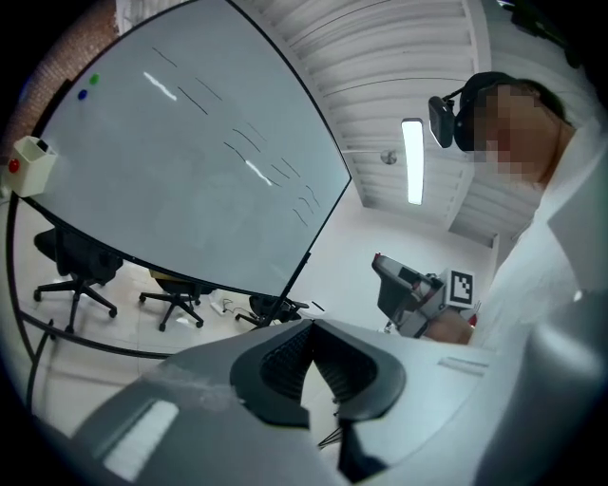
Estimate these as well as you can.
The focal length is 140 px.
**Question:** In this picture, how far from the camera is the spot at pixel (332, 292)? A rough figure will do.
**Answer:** 90 in from the camera.

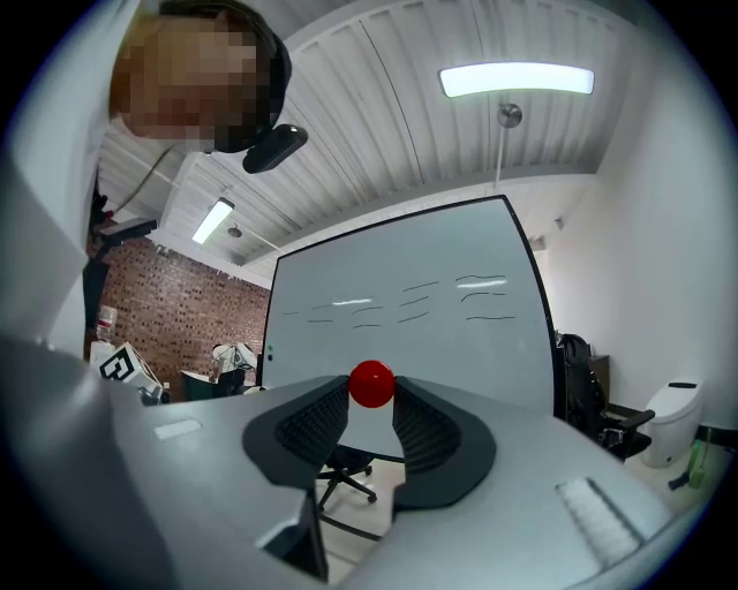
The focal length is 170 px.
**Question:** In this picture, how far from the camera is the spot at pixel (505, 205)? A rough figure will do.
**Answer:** 20 in from the camera.

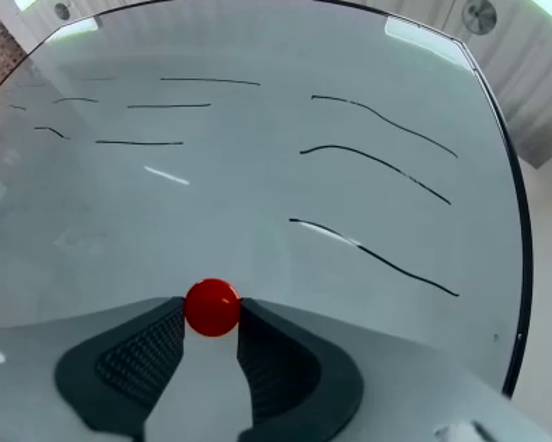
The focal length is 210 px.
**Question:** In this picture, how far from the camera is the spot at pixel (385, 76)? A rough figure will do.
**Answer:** 10 in from the camera.

